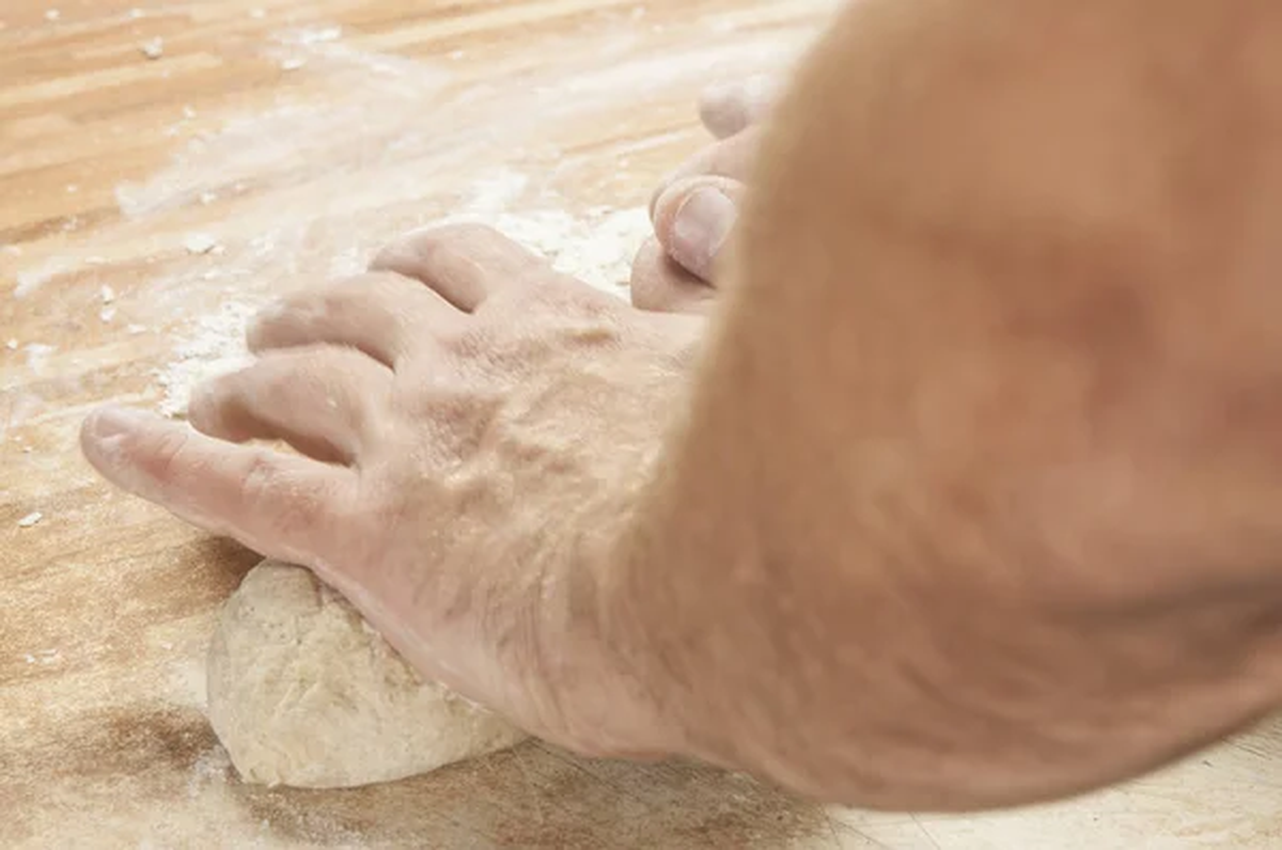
Input: The raw dough — depth, in centimeters? No need to be exact. Format: JSON
Output: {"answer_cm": 57}
